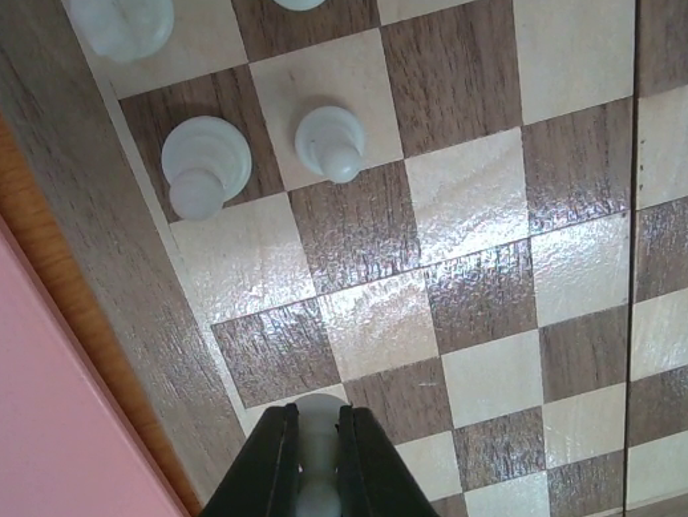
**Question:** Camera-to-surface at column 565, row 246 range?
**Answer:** Close to 14.4 centimeters.

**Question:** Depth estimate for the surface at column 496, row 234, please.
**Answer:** Its depth is about 13.9 centimeters.

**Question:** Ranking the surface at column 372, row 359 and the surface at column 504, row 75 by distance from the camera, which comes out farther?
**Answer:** The surface at column 372, row 359, it's more distant.

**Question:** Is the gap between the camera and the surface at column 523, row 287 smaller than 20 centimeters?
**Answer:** yes

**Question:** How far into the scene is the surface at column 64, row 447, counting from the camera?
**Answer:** I'd estimate 17.2 centimeters.

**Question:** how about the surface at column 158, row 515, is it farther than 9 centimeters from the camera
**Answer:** yes

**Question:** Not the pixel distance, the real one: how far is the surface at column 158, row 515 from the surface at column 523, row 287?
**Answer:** Looks like 15.5 centimeters.

